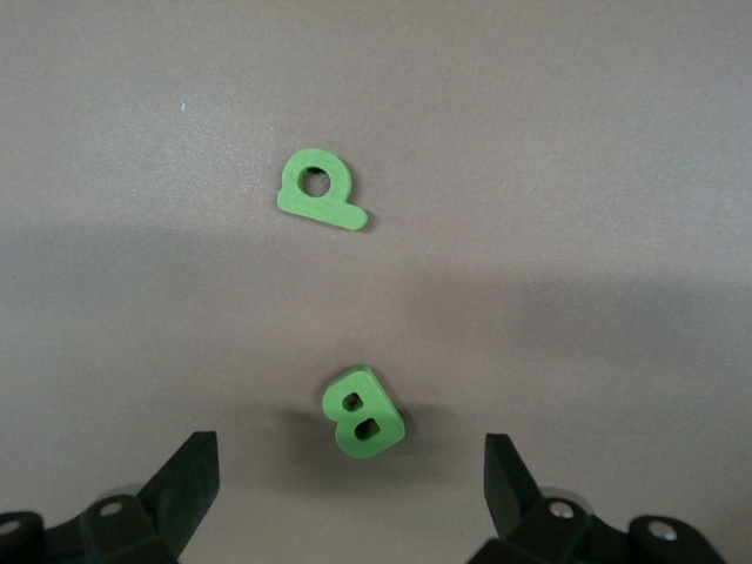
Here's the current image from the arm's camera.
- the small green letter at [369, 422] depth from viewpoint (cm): 17.6
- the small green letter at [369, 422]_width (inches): 0.9
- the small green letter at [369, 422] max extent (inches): 1.2
